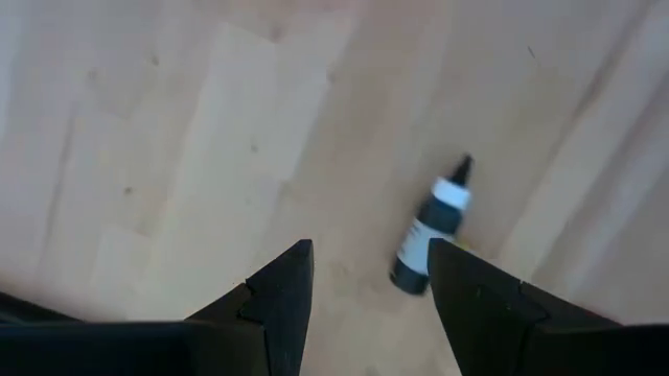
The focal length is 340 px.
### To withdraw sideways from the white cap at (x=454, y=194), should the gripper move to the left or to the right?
Left.

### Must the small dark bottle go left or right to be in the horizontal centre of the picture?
Left.

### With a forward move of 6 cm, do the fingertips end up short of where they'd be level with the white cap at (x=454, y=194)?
Yes.

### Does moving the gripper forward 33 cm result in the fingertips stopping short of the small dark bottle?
No.

